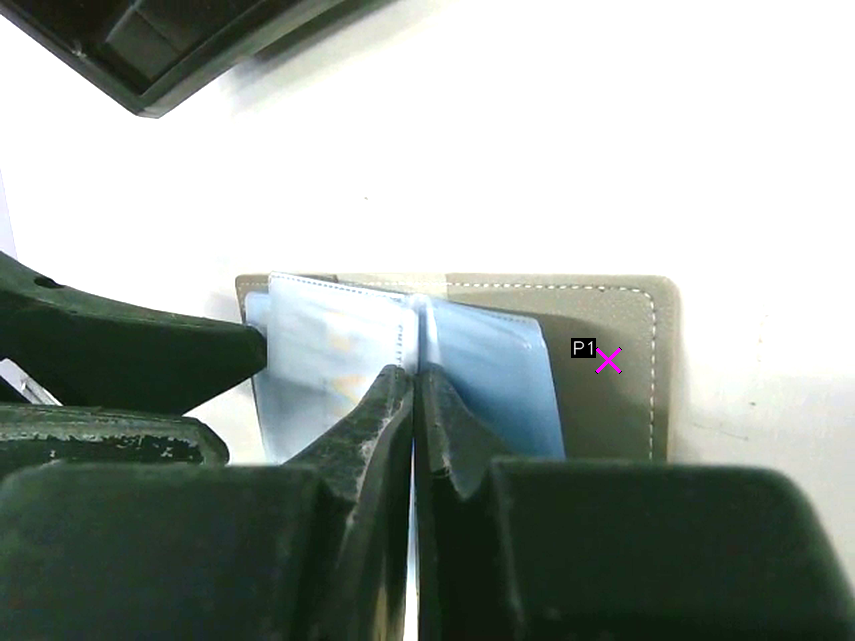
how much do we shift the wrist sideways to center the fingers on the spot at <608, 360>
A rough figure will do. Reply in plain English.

Roughly 0.04 meters to the right.

